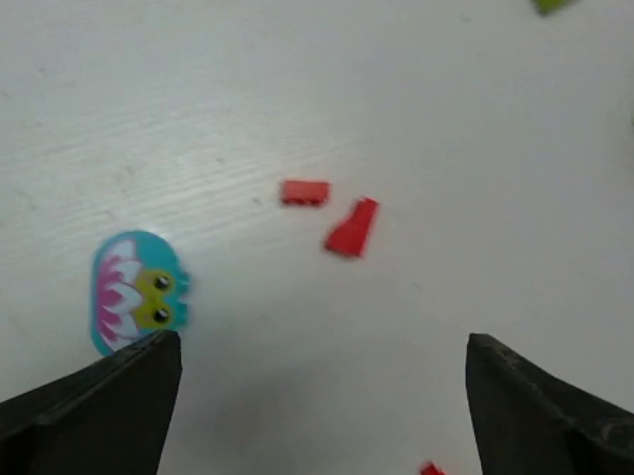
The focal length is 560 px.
Input: what depth is point [562, 313] at
(Unit: inches) Answer in JSON.
Output: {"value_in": 13}
Input: Tell me if point [572, 174] is nearer to the camera than 6 inches. Answer in JSON.
Output: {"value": false}
Input: Point [256, 324] — depth in inches? Answer in JSON.
Output: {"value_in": 12}
Input: How far away does point [265, 283] sit from the point where this was shot in inches? Answer in JSON.
Output: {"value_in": 12}
